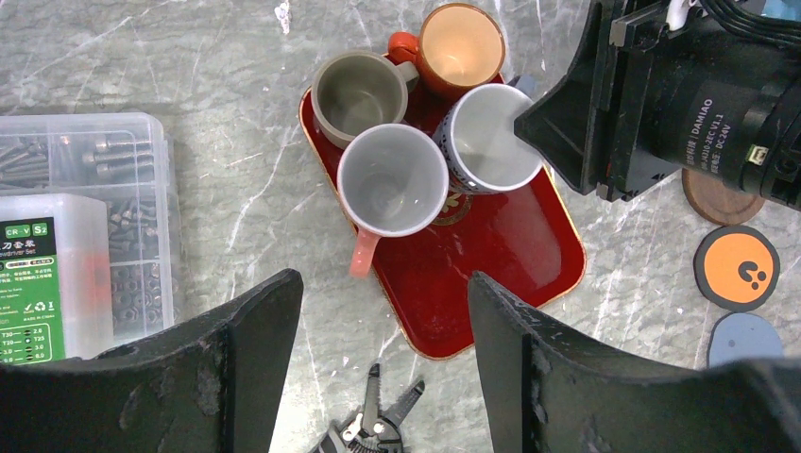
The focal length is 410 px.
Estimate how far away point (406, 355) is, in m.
0.334
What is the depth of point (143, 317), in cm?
26.9
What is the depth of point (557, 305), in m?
0.357
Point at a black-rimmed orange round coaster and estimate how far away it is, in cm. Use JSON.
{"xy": [735, 263], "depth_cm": 38.4}
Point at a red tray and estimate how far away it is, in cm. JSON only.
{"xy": [504, 235], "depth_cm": 35.1}
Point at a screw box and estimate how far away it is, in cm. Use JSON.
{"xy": [95, 156], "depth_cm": 26.8}
